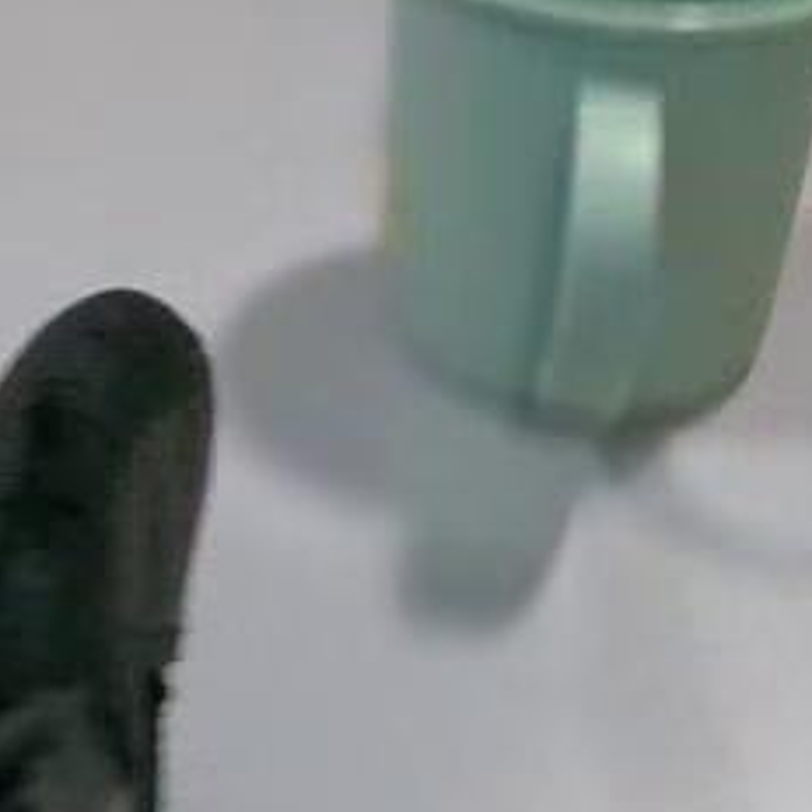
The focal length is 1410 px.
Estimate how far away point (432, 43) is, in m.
0.224
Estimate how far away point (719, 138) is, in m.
0.220
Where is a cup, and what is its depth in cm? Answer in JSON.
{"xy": [617, 26], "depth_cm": 20.3}
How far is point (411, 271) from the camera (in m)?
0.246
